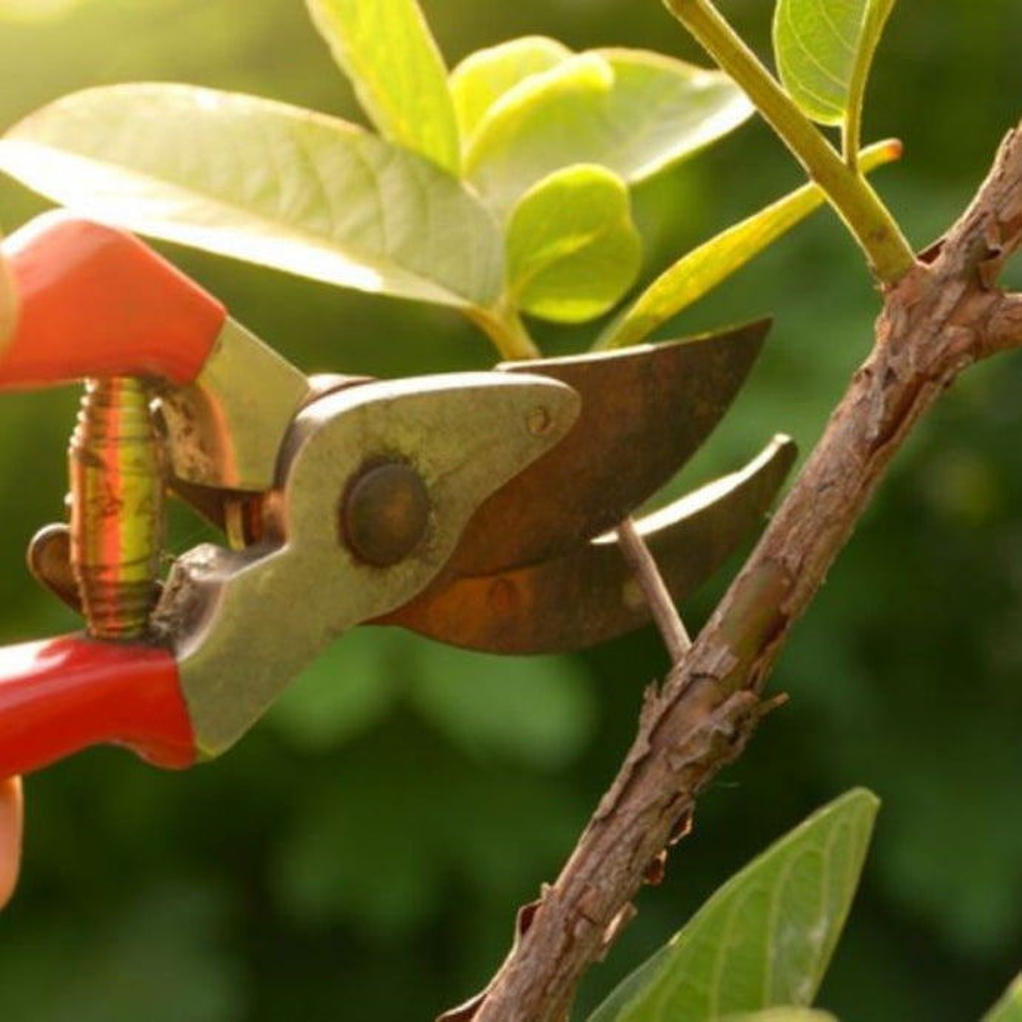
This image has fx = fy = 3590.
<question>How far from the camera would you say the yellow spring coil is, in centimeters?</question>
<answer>46</answer>
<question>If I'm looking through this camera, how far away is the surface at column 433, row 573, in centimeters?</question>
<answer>49</answer>
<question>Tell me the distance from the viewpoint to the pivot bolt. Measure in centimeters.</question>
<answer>48</answer>
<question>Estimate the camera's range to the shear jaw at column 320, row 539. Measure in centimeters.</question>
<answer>48</answer>
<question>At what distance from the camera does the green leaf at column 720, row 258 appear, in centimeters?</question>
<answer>48</answer>
